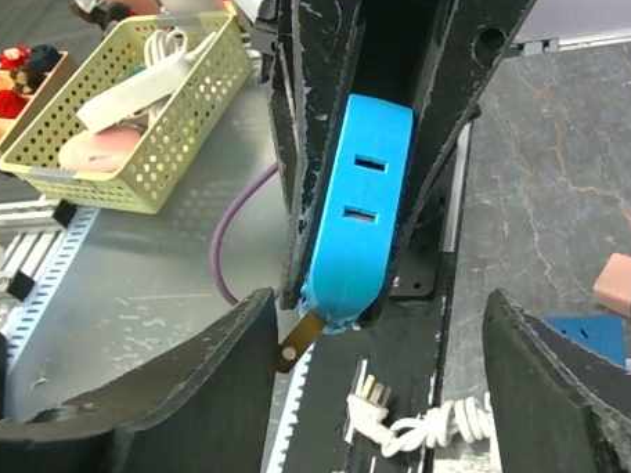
How far from the camera would you say the spot at (299, 33) is? No need to be exact. 6 inches
hey which is further back, the spot at (122, 444) or the spot at (370, 87) the spot at (370, 87)
What is the depth value of the spot at (509, 390)? No need to be exact. 5 inches
Could you estimate how far the spot at (303, 195) is from the camera? No need to be exact. 6 inches
What's the camera depth reading for the spot at (551, 132)? No need to be exact. 23 inches
The spot at (359, 231) is how far from the camera? No need to be exact. 5 inches
